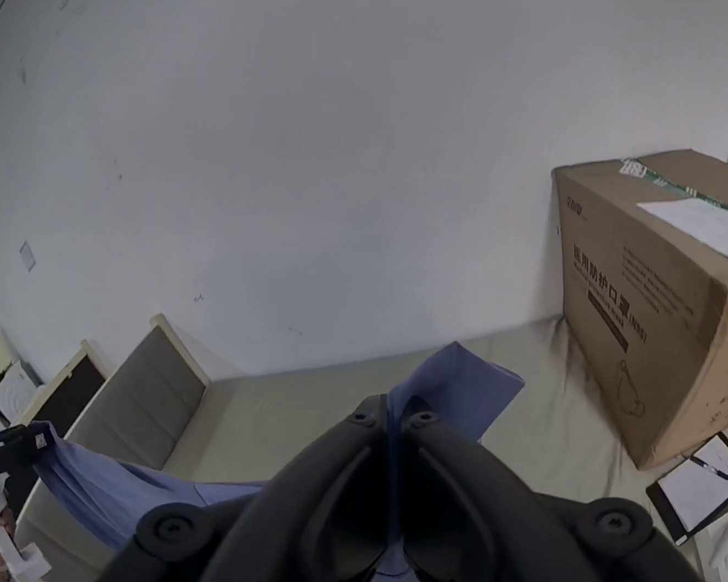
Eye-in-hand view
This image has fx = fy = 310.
Q: Estimate, in the real 3D scene, the distance from the spot at pixel (531, 439) to the spot at pixel (542, 62).
A: About 93.8 cm, straight-line.
Q: Give the depth of the spot at pixel (531, 439) relative to the camera.
A: That's 62.3 cm.
Q: How far is the spot at pixel (370, 52) from where the picture was taken?
A: Roughly 60.7 cm from the viewpoint.
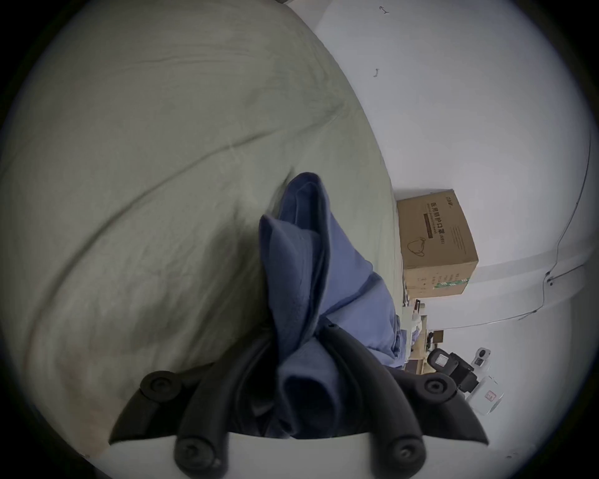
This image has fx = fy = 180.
Q: Estimate, in the real 3D scene, the distance from the spot at pixel (421, 131) to the spot at pixel (445, 291).
A: About 109.5 cm, straight-line.
Q: Give the depth of the spot at pixel (417, 320) relative to the camera.
A: That's 77.5 cm.
Q: How far is the spot at pixel (372, 97) from where the picture was taken?
A: Roughly 69.3 cm from the viewpoint.
